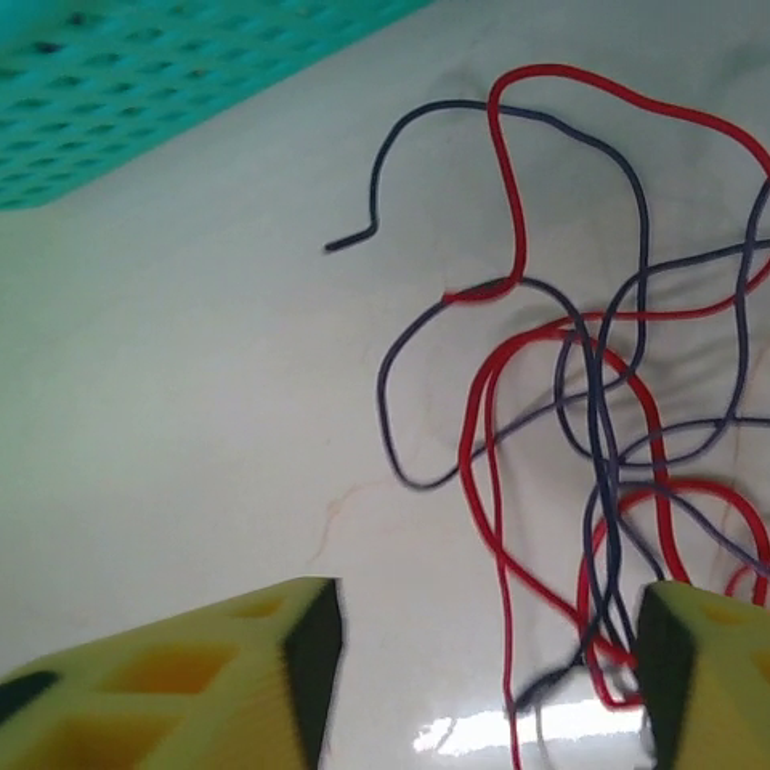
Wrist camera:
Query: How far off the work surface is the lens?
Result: 15.1 cm.
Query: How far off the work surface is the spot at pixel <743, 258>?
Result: 0.0 cm.
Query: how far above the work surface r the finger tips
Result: 6.6 cm.
